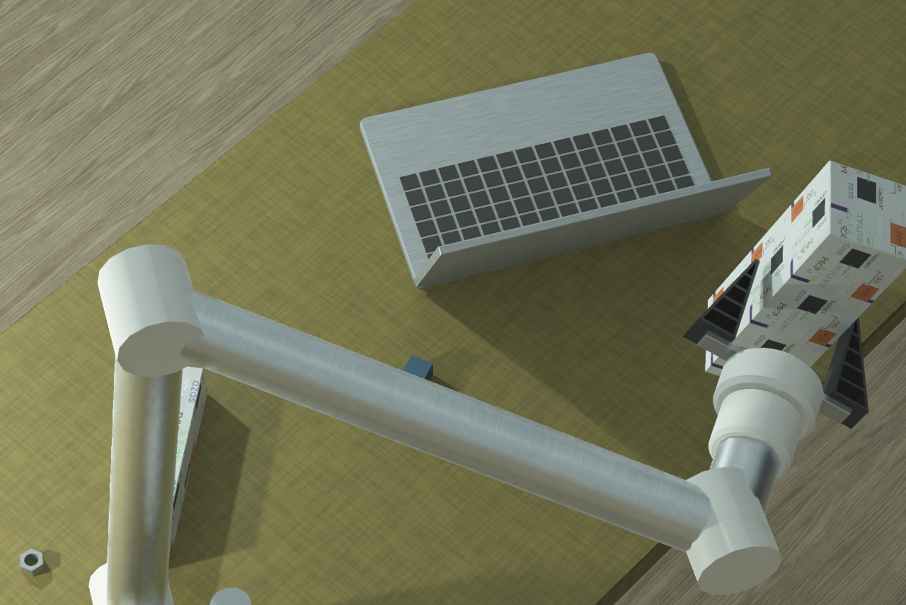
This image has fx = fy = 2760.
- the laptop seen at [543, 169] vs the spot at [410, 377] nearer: the spot at [410, 377]
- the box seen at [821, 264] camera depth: 7 ft
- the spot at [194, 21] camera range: 12 ft
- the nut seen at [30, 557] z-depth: 8 ft
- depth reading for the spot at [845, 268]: 7 ft
